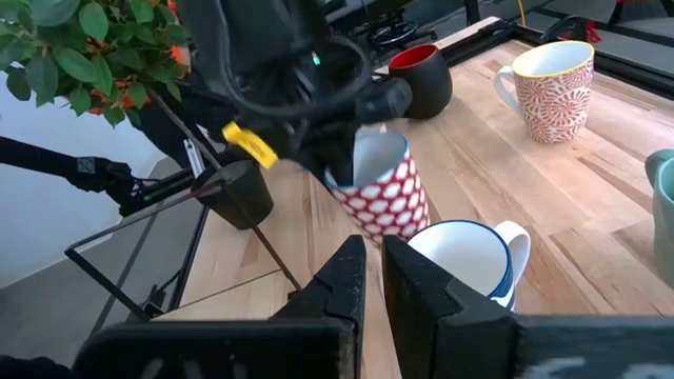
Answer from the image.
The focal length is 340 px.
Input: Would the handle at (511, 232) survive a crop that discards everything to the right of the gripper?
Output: no
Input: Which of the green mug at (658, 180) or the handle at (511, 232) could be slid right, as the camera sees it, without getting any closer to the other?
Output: the green mug
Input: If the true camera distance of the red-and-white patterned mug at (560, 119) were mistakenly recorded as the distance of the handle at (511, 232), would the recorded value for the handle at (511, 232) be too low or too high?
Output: too high
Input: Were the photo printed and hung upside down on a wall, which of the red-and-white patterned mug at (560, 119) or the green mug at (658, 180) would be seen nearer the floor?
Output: the red-and-white patterned mug
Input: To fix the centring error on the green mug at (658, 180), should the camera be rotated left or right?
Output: right
